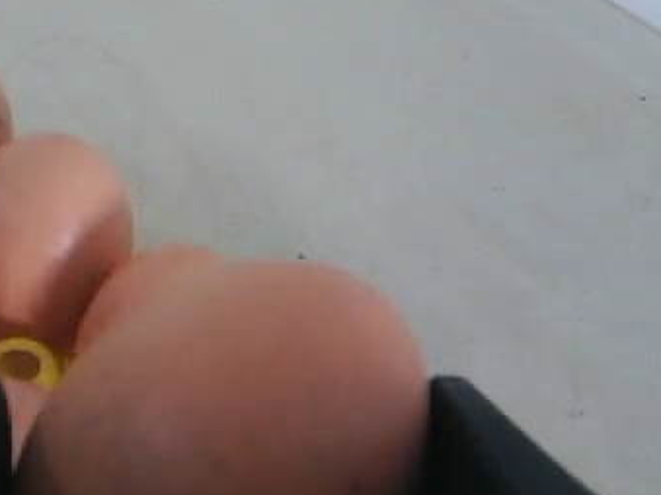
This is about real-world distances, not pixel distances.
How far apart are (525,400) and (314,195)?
9.1cm

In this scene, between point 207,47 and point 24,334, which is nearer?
point 24,334

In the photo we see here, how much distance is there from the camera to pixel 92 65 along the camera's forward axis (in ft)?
1.106

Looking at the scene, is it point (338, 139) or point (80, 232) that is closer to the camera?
point (80, 232)

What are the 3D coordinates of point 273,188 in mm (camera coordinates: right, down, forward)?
(-18, -20, 315)

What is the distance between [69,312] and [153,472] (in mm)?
120

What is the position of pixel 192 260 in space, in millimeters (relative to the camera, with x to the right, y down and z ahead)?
(-28, 3, 197)

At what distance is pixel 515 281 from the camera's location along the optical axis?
0.312m

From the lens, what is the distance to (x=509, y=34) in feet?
1.355

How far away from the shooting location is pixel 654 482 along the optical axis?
0.897 feet

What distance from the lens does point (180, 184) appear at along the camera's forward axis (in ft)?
1.005

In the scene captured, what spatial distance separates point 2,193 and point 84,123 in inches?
4.70

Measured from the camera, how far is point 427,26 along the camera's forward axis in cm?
40.3

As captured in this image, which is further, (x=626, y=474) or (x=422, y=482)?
(x=626, y=474)

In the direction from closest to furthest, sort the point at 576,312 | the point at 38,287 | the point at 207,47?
the point at 38,287, the point at 576,312, the point at 207,47

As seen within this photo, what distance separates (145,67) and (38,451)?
25.8cm

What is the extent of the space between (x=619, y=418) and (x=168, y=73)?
18.7 centimetres

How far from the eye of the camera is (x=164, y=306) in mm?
111

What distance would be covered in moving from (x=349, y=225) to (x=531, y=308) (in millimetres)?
61

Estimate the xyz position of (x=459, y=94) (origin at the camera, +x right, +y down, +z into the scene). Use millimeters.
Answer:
(49, -59, 374)

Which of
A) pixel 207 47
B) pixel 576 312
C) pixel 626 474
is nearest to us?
pixel 626 474

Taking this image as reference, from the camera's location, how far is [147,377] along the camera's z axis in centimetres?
10.0

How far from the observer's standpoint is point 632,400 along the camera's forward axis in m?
0.291
